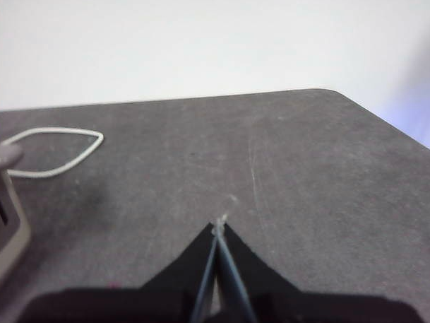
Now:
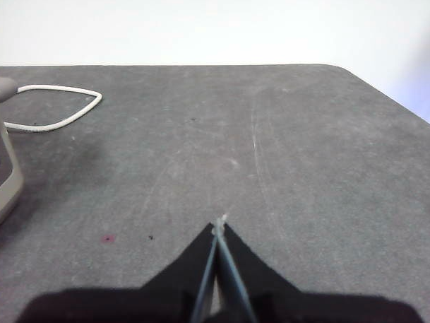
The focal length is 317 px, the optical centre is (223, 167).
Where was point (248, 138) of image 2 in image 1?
[247, 172]
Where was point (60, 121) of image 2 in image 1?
[64, 165]
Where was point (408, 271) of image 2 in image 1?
hidden
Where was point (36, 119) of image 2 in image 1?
[40, 164]
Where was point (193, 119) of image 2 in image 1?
[192, 155]
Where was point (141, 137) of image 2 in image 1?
[143, 177]
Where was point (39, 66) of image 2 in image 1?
[42, 108]
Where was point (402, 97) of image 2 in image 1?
[397, 115]
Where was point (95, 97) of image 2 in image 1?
[97, 137]
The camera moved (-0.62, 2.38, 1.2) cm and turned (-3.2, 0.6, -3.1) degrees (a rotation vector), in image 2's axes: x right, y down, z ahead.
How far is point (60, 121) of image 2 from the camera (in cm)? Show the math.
In image 1: (64, 165)
Lens distortion: small
Without the rotation = (64, 165) rotated by (3.2, -0.6, 3.1) degrees = (60, 138)
Shift in y = 138 - 121 = 17 px
Pixels from centre = 138 - 167 = -29 px
Depth = (focal length * move down - pixels from centre * move ahead) / shift = (317 * 2.38 - (-29) * 1.2) / 17 = (754.46 - (-34.8)) / 17 = 789.26 / 17 = 46.4 cm
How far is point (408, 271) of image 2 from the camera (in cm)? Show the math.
In image 1: hidden, so can't triangulate
Estimated depth ~ 26.4 cm
